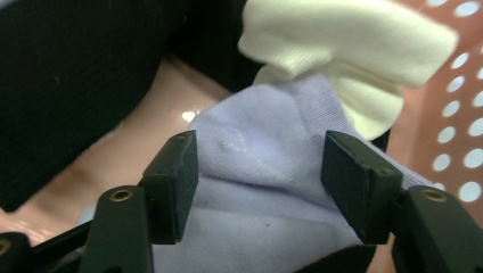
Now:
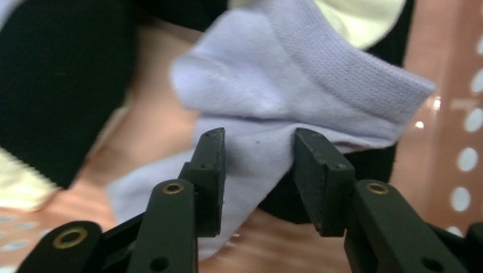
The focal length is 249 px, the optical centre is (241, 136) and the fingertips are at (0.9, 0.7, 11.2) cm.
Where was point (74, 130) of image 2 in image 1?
[52, 143]
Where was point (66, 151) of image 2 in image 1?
[31, 166]
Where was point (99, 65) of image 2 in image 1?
[108, 82]
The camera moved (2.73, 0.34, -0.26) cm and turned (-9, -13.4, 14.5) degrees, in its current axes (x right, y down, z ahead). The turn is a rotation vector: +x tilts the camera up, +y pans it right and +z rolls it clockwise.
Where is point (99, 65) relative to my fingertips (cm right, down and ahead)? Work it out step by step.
In image 1: (108, 82)
Lens distortion: small
With the camera's turn undone = (108, 82) rotated by (9, 13.4, -14.5) degrees = (159, 73)
Disparity in x = 159 − 99 = 60 px
Pixels from centre = 159 − 241 = -82 px
Depth = (focal length × move right − pixels from centre × move ahead) / disparity = (249 × 2.73 − (-82) × (-0.26)) / 60 = (679.77 − 21.32) / 60 = 658.45 / 60 = 11.0 cm
Right of the camera = (x − centre x) × depth / focal length = (99 − 241) × 11.0 / 249 = -6.3 cm
Down from the camera = (y − centre y) × depth / focal length = (65 − 136) × 11.0 / 249 = -3.1 cm
Offset = (right, down, depth) − fingertips = (-6.3, -3.1, 11.0) − (0.9, 0.7, 11.2) = (-7.2, -3.8, -0.2) cm
Between the fingers? no
